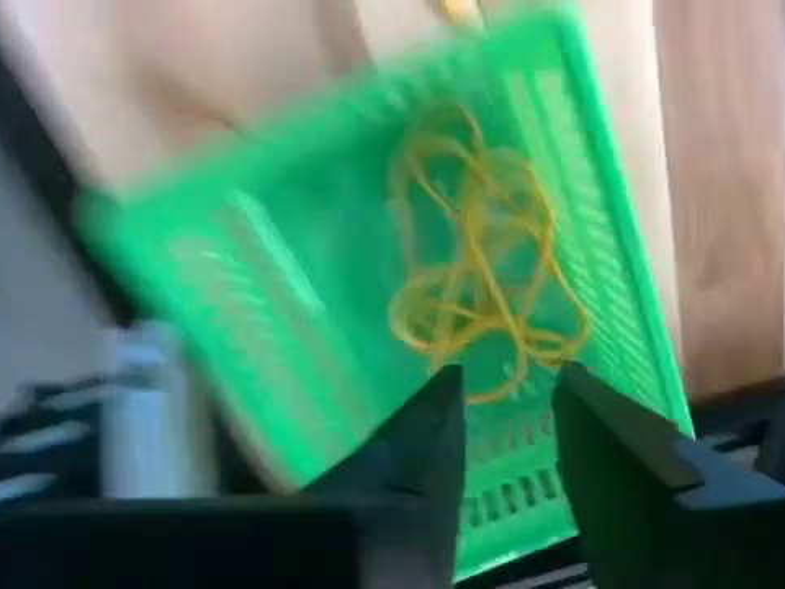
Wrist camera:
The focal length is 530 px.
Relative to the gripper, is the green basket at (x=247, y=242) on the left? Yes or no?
yes
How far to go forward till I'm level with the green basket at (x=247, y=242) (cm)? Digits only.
6.4
